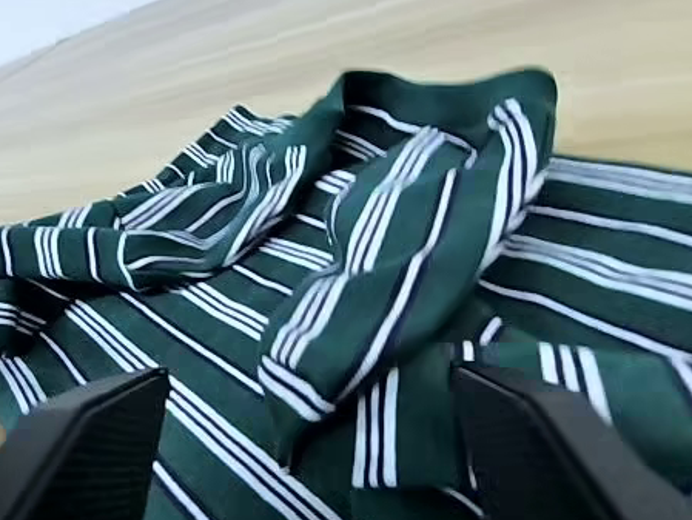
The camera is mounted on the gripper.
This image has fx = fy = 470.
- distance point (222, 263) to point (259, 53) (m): 0.25
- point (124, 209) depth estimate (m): 0.23
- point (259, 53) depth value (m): 0.39
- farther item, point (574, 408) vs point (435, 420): point (435, 420)
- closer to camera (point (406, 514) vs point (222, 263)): point (406, 514)
